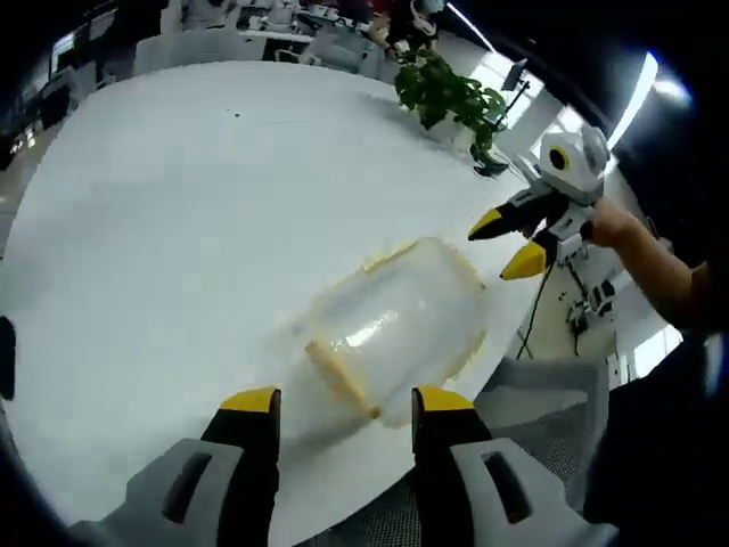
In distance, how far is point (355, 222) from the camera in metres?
0.296

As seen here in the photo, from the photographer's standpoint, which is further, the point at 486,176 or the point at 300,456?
the point at 486,176

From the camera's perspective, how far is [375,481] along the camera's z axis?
157 mm

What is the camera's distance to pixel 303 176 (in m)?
0.303

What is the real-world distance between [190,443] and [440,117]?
30.87 inches

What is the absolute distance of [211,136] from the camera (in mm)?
279

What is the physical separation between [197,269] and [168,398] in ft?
0.393

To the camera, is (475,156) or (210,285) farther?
(475,156)

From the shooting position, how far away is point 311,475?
143 mm

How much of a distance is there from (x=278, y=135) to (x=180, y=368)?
14.30 inches

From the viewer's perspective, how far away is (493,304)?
0.344 meters

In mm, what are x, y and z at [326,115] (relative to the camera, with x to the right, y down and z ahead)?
(-71, -347, 432)

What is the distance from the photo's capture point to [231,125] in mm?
308

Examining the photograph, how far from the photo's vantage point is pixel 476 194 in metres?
0.538

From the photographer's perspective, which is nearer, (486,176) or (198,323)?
(198,323)

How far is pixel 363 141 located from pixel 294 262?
1.056ft

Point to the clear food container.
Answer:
(392,327)

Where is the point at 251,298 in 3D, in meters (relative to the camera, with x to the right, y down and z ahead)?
(-0.096, 0.018, 0.200)
